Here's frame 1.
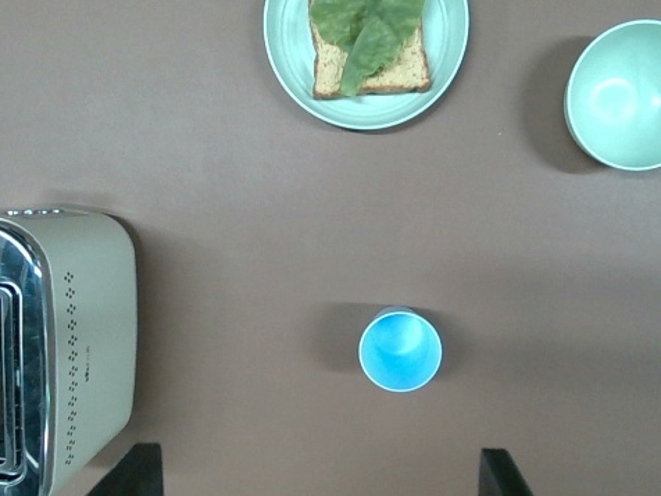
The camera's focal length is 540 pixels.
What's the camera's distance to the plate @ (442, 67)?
Approx. 21.3 inches.

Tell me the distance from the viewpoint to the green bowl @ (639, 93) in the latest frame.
Approx. 20.8 inches.

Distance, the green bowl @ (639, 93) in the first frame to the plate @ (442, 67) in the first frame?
Approx. 7.8 inches.

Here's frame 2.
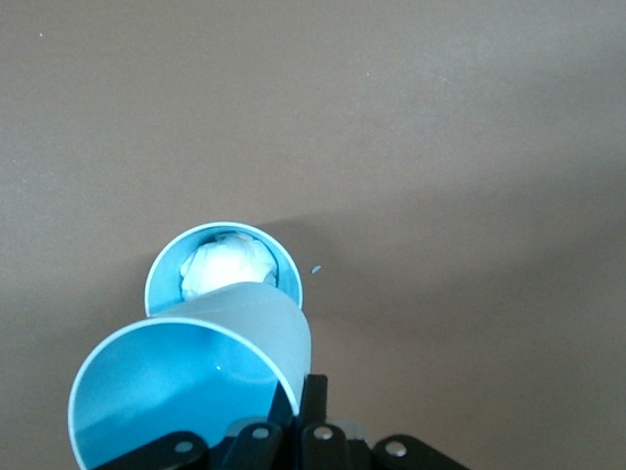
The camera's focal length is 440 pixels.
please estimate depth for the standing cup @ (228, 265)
Approx. 9.1 inches.

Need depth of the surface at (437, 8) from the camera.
Approx. 11.8 inches.

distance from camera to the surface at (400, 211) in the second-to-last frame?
Approx. 22.3 inches.

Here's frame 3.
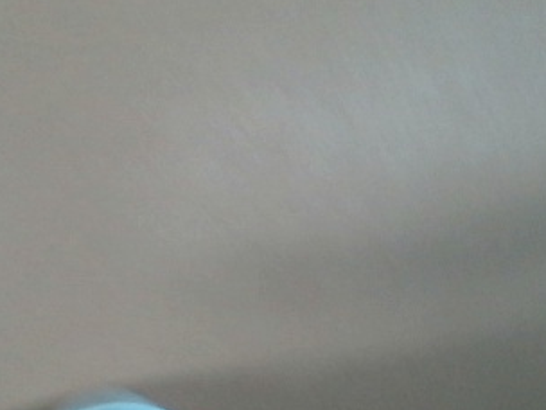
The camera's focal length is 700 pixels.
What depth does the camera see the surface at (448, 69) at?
Approx. 14.3 inches.

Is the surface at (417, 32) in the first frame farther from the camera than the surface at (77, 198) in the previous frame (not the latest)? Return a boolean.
True

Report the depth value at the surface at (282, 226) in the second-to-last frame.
Approx. 11.8 inches.

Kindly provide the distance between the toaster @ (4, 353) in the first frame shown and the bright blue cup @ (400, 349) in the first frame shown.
Approx. 14.2 inches.

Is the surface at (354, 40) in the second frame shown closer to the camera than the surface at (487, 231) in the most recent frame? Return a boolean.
True

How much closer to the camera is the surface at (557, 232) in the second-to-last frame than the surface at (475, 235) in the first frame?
9.4 inches.

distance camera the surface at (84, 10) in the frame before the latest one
Approx. 10.8 inches.

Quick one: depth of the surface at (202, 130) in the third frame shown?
Approx. 12.7 inches.

